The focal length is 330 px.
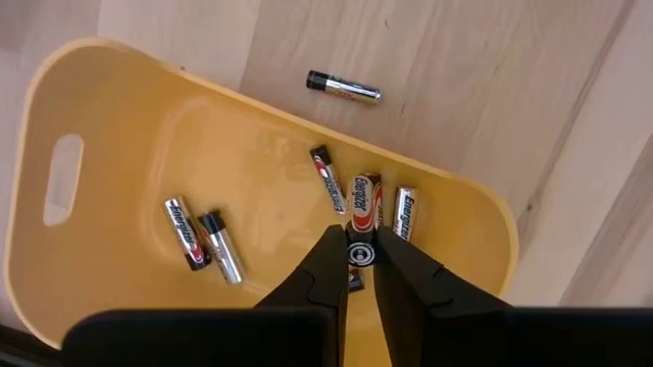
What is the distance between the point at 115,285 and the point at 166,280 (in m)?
0.03

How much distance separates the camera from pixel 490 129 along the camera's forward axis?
197 millimetres

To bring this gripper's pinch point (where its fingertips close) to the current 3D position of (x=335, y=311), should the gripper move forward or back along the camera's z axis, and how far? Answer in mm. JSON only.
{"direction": "back", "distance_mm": 52}

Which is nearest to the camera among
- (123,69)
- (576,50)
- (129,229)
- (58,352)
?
(123,69)

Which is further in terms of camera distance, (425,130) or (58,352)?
(58,352)

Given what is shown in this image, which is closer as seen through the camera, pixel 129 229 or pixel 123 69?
pixel 123 69

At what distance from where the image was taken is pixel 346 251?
87 mm

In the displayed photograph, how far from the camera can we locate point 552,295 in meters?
0.22

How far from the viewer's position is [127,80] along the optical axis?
0.16 metres

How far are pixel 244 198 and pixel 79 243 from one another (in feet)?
0.30

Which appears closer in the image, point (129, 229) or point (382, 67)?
point (382, 67)

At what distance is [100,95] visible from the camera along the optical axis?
0.496 feet

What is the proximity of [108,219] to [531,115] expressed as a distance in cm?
26.0

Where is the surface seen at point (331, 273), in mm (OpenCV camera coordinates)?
(0, 19, 72)

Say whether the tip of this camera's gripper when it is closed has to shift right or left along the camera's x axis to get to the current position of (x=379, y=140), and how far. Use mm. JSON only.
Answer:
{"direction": "right", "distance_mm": 20}

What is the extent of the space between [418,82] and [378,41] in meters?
0.03

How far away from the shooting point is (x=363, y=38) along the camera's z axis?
19.0 cm

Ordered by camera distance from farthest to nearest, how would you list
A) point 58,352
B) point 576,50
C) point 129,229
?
1. point 58,352
2. point 129,229
3. point 576,50

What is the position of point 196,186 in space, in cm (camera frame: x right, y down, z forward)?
(-8.5, -0.1, 21.1)

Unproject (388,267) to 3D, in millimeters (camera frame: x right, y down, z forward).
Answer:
(14, 20, 81)

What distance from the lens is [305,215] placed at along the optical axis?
21.1cm

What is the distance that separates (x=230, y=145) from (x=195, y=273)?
0.290ft

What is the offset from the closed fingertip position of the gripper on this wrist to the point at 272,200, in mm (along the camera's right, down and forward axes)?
(-46, -11, 101)

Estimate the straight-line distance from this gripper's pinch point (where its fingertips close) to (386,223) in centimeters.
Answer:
10.2

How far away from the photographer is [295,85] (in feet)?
0.65

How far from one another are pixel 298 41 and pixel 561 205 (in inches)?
7.46

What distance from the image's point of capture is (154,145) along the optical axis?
0.682 feet
